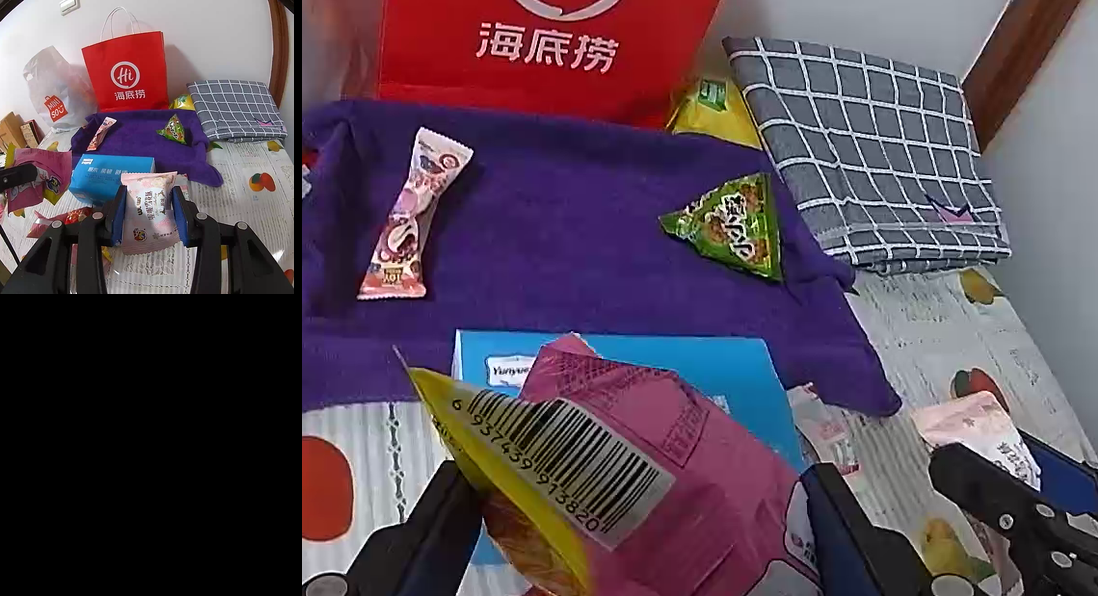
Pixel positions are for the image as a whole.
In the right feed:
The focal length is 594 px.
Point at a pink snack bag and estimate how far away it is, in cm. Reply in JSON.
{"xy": [697, 519], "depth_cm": 9.8}
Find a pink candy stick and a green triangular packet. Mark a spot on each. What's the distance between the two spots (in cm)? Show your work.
Pink candy stick: at (413, 215), depth ≈ 31.8 cm
Green triangular packet: at (731, 224), depth ≈ 38.9 cm
Gap in the image plane ≈ 19.0 cm
Depth gap = 38.9 - 31.8 = 7.1 cm
Distance = √(gap in the image plane² + depth gap²) = √(19.0² + 7.1²) = 20.3 cm
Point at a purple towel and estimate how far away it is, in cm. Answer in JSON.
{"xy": [572, 229], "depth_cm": 38.8}
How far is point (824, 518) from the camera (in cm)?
9.9
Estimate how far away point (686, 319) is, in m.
0.368
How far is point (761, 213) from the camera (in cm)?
38.3
